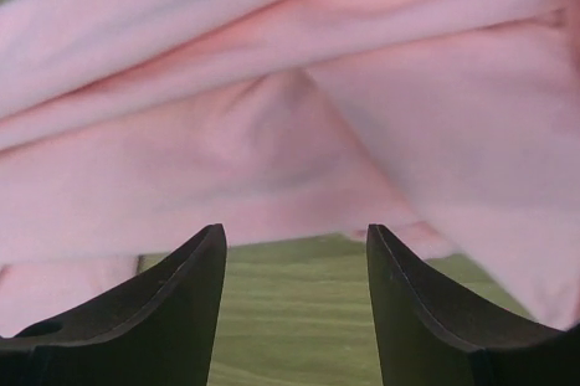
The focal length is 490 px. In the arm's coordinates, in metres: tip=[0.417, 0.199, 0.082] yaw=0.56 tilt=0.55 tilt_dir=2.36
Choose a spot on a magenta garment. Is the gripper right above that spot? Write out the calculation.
Magenta garment: at (455, 57)
Spot straight below the gripper: (319, 168)
Error right in the image ≈ 0.053 m
Error up in the image ≈ 0.047 m
Image right, in the arm's axes = (cos(yaw), sin(yaw)) = (cos(0.56), sin(0.56)) = (0.847, 0.531)
Image up, in the arm's axes = (-sin(yaw), cos(yaw)) = (-0.531, 0.847)
Move = error right · image right + error up · image up = 0.053 · (0.847, 0.531) + 0.047 · (-0.531, 0.847) = (0.020, 0.068) m
Goal = tip + move = (0.417, 0.199) + (0.020, 0.068) = (0.437, 0.267) m
Length of the move = √(0.020² + 0.068²) = 0.071 m
Lined up (within 0.02 m)? 0.071 ≥ 0.02, so no
